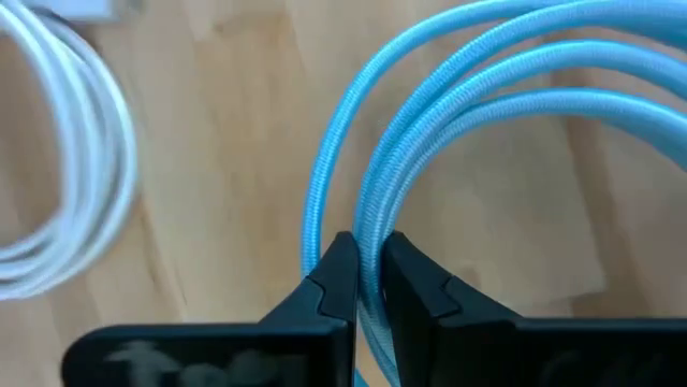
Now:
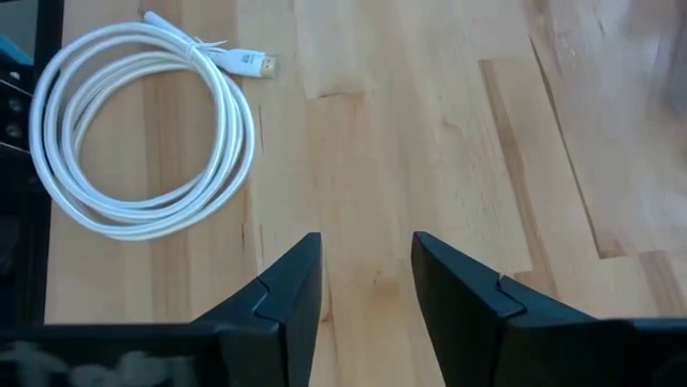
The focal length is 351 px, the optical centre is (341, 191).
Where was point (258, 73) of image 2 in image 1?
[108, 12]
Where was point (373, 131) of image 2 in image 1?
[311, 77]
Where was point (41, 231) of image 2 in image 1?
out of view
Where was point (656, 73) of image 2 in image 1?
out of view
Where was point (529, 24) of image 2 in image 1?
out of view
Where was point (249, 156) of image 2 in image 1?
[129, 159]
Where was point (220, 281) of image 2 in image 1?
hidden
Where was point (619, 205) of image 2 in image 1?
out of view
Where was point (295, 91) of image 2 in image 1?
[175, 29]
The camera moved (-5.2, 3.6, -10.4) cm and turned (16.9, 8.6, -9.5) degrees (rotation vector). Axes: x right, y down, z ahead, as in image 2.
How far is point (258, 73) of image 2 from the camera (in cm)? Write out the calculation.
Match in image 1: (108, 12)
Lens distortion: small
With the camera's turn undone = (108, 12) rotated by (-16.9, -8.6, 9.5) degrees = (83, 78)
Disparity in x = 83 − 258 = -175 px
Pixels from centre = 83 − 341 = -258 px
Depth = (focal length × move right − pixels from centre × move ahead) / disparity = (351 × (-5.2) − (-258) × (-10.4)) / (-175) = (-1825.2 − 2683.2) / (-175) = -4508.4 / (-175) = 25.8 cm
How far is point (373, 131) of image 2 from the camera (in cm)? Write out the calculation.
Match in image 1: (311, 77)
Lens distortion: small
With the camera's turn undone = (311, 77) rotated by (-16.9, -8.6, 9.5) degrees = (270, 175)
Disparity in x = 270 − 373 = -103 px
Pixels from centre = 270 − 341 = -71 px
Depth = (focal length × move right − pixels from centre × move ahead) / disparity = (351 × (-5.2) − (-71) × (-10.4)) / (-103) = (-1825.2 − 738.4) / (-103) = -2563.6 / (-103) = 24.9 cm
